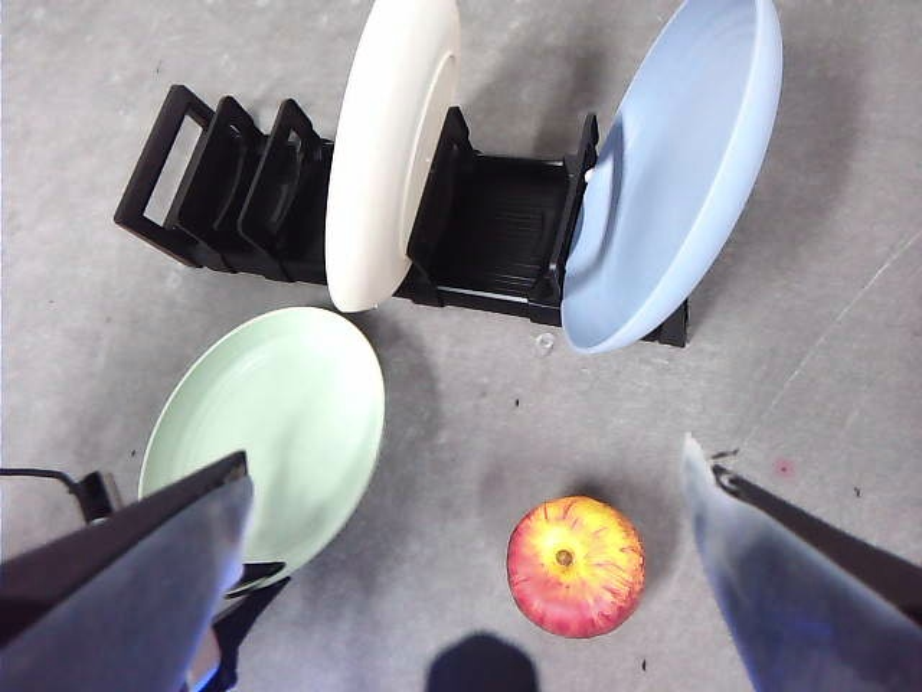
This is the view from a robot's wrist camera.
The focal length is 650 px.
For the apple seen at 574,558, the stationary target, which direction must the green plate seen at 285,389 be moved horizontally in the image? right
Look at the blue plate seen at 683,152: is the green plate seen at 285,389 to its left or its right in the photo? left
Assuming the apple seen at 574,558 stays put, should the green plate seen at 285,389 be carried down or up in the picture to reach it? down
Direction in the image for moving the green plate seen at 285,389 to the blue plate seen at 683,152? Answer up or down. up
If the fingers spread to 90 millimeters, is the apple seen at 574,558 narrow enough for them? yes
